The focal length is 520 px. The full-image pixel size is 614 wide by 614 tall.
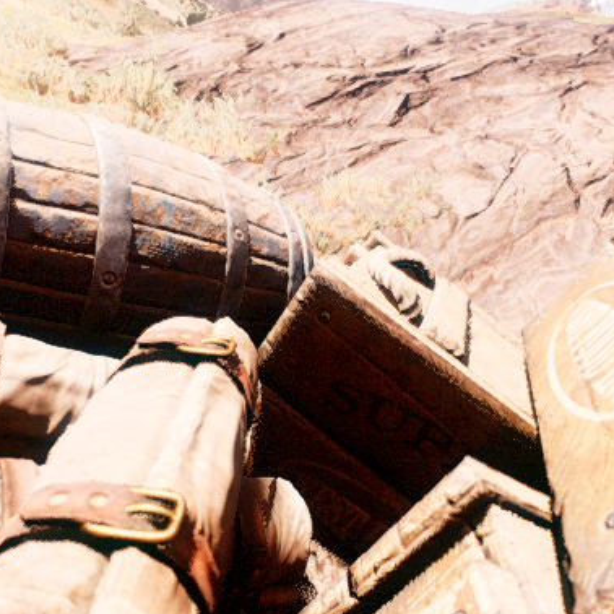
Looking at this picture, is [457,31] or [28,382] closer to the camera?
[28,382]

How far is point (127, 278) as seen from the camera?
1.21 m

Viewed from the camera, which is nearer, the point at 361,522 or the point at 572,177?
the point at 361,522

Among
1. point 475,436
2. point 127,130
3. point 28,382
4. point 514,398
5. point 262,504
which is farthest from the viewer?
point 127,130

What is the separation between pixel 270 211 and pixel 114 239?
551mm

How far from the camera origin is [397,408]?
41.9 inches

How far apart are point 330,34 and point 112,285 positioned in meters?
3.60

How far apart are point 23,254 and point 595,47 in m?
4.14

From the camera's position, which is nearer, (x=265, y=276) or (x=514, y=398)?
(x=514, y=398)

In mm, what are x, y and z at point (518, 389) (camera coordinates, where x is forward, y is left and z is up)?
(1221, -488, -197)

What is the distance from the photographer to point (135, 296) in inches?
48.3

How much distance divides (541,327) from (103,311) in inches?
41.6

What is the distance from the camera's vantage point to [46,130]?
46.4 inches

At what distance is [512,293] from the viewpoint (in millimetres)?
2705

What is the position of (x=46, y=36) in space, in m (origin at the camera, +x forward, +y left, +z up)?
(4.03, 1.96, 2.00)

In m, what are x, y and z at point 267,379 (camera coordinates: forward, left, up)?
(1.14, 0.09, -0.16)

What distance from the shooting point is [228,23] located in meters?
4.50

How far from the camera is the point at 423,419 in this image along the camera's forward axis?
105cm

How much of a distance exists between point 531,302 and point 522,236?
1.23ft

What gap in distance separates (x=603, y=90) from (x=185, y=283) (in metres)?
3.32

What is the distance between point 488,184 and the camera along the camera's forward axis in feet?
9.95

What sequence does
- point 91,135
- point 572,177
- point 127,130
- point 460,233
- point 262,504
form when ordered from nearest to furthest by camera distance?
point 262,504
point 91,135
point 127,130
point 460,233
point 572,177

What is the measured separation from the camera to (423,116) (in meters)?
3.42
